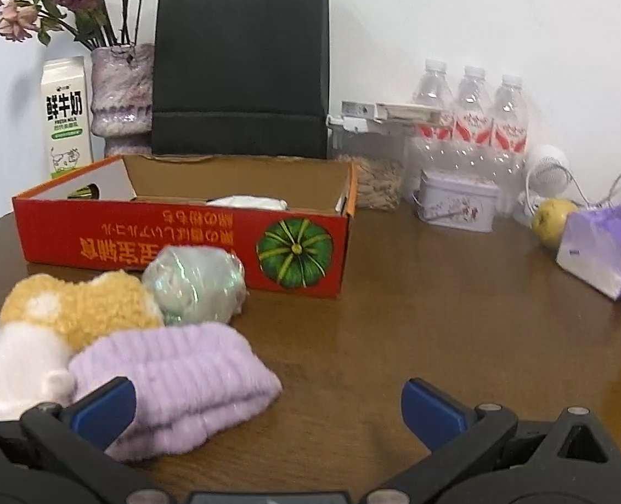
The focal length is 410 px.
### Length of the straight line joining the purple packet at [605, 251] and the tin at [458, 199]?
20.5 centimetres

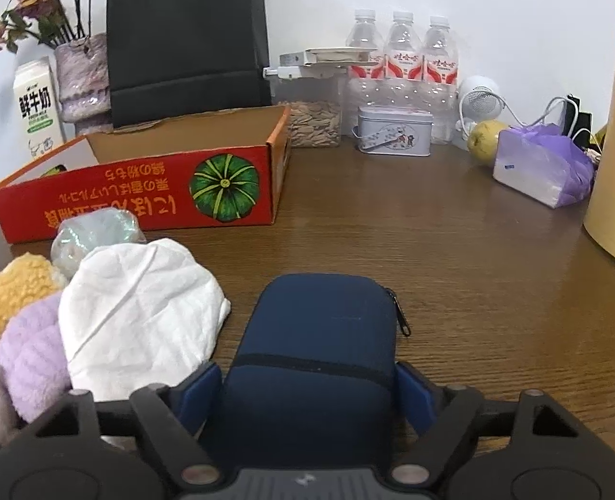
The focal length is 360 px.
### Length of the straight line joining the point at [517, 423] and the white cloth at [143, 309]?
15.1 centimetres

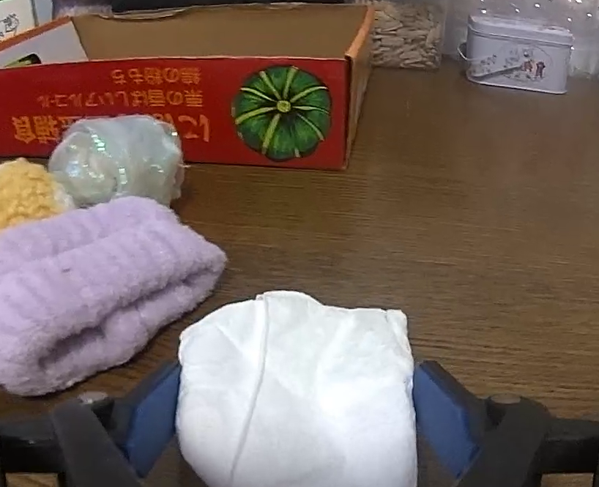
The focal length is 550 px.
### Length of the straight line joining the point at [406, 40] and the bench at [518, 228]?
31.7 centimetres

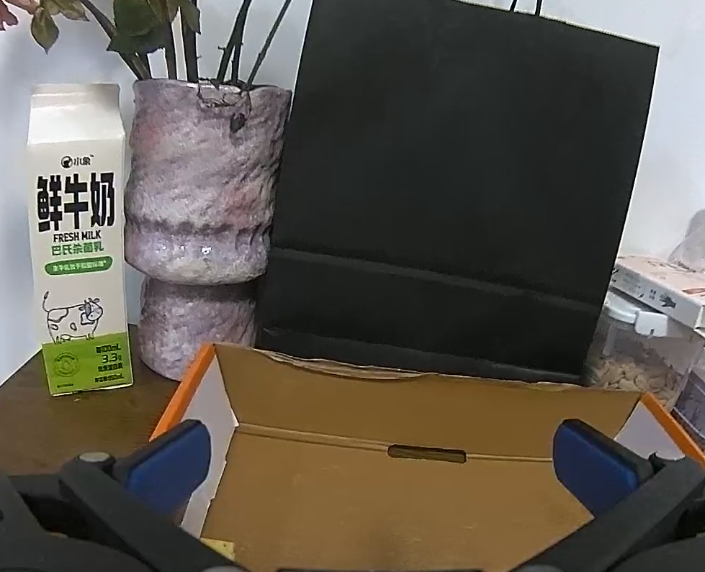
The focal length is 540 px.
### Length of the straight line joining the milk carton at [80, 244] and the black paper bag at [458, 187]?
27.0 centimetres

